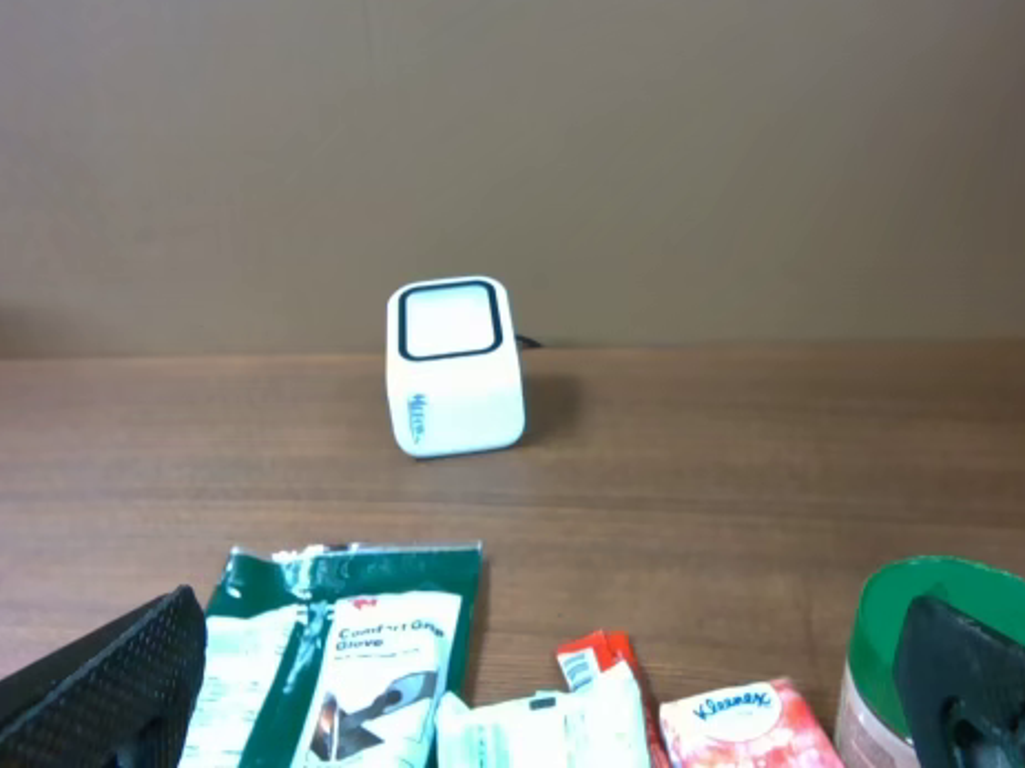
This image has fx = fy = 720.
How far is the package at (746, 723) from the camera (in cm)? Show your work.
True span ≈ 5.5 cm
Edges: (663, 723), (818, 723)
Span in the image = 818 - 663 = 155 px
Depth = focal length * true span / span in the image = 720 * 5.5 / 155 = 25.5 cm
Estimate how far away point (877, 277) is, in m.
0.58
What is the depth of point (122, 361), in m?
0.69
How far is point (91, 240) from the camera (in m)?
0.65
